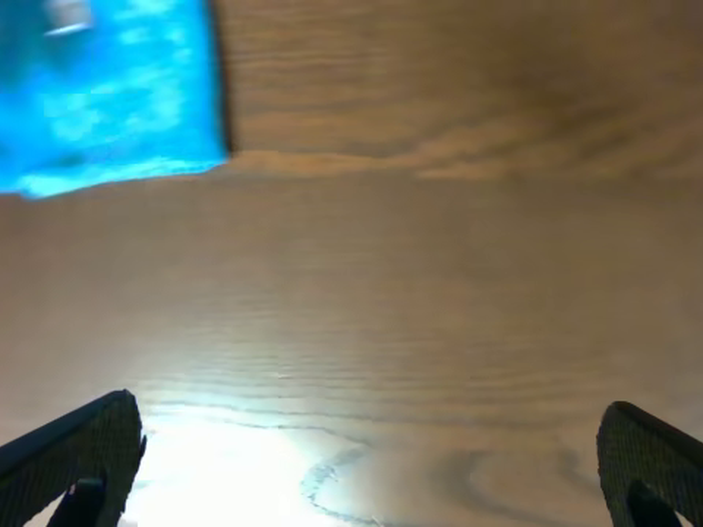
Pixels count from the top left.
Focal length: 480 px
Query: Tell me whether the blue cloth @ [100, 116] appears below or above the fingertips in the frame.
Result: above
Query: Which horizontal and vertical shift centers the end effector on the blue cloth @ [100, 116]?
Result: 17.9 cm left / 2.9 cm up
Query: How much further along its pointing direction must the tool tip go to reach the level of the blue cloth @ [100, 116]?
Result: 25.1 cm
